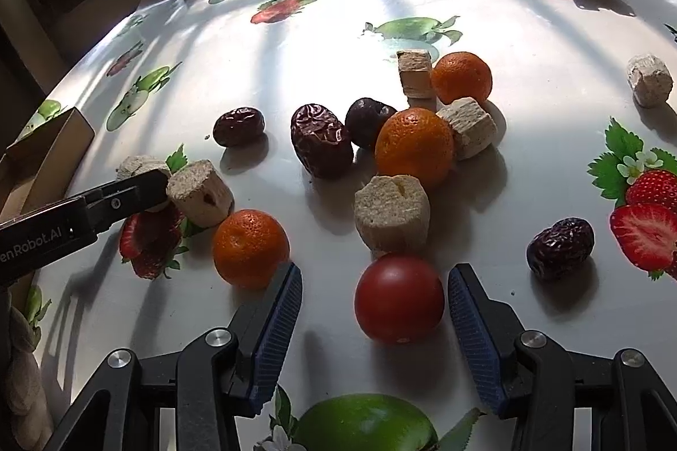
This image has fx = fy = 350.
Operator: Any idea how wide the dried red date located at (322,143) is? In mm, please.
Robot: Somewhere near 26mm.
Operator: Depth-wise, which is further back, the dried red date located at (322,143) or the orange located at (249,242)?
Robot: Looks like the dried red date.
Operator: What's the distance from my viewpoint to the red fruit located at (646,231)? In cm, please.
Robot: I'd estimate 11.3cm.
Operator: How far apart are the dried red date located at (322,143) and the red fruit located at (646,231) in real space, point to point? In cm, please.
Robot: Close to 14.7cm.
